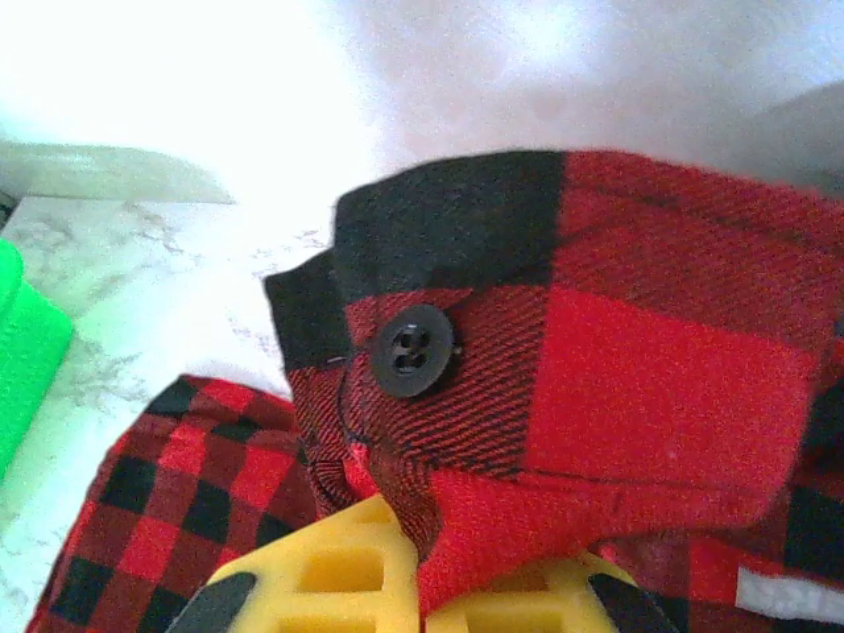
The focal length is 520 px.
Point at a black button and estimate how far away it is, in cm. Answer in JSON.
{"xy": [414, 348], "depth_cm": 6.0}
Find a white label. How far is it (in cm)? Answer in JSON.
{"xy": [774, 596], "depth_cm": 23.9}
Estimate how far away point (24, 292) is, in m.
0.443
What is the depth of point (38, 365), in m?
0.475
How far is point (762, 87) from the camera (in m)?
0.274
